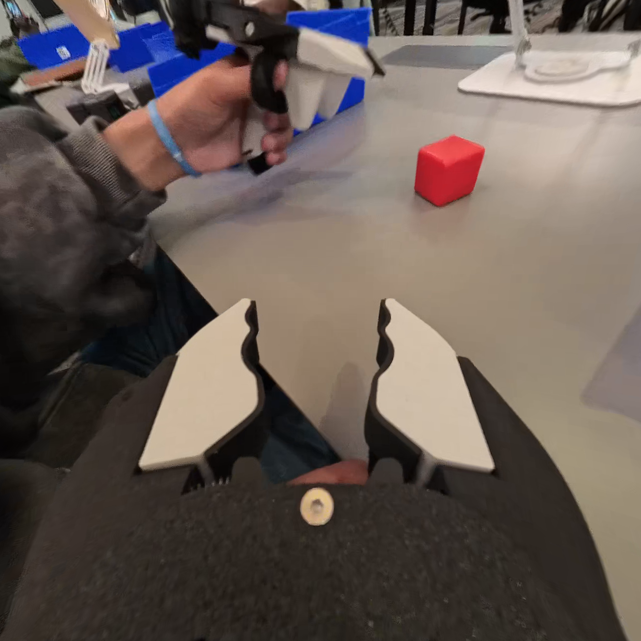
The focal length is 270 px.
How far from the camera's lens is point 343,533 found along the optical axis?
0.151ft

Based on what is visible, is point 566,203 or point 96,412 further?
point 96,412

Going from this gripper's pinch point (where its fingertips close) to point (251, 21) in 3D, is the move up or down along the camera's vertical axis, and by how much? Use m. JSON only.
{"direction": "up", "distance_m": 0.200}

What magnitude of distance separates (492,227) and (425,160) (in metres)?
0.09

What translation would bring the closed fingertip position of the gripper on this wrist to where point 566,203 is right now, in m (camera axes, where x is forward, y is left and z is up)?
(0.094, -0.217, 0.094)

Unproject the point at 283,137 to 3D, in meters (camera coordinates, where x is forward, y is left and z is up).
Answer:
(0.266, 0.037, 0.181)

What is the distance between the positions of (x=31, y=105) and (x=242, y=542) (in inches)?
92.58

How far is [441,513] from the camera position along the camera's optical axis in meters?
0.05

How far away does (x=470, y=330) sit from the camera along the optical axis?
0.605 ft

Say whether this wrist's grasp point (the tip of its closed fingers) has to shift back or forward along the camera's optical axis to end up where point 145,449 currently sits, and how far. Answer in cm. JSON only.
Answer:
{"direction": "back", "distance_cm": 8.1}

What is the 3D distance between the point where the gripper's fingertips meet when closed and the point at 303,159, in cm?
31.7

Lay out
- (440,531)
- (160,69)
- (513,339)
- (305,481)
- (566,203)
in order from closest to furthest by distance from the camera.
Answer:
(440,531) < (305,481) < (513,339) < (566,203) < (160,69)

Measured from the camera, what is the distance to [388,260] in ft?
0.77

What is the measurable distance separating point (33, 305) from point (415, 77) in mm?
653

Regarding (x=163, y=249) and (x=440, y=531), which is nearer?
(x=440, y=531)

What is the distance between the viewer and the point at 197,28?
0.22 meters

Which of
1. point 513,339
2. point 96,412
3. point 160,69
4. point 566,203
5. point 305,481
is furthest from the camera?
point 160,69

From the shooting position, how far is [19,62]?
1305 millimetres

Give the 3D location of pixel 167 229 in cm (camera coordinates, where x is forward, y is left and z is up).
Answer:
(32.7, 18.6, 11.1)

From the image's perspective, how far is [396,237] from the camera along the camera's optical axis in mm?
250

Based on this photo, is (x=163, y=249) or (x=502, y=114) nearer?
(x=163, y=249)

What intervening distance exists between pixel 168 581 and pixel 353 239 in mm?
253

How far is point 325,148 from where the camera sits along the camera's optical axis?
0.38 meters

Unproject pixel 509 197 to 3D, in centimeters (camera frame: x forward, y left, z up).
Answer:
(25.5, -17.9, 11.6)

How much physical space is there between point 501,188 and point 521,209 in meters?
0.04

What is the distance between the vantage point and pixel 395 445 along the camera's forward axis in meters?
0.07

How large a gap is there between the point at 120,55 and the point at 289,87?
5.073ft
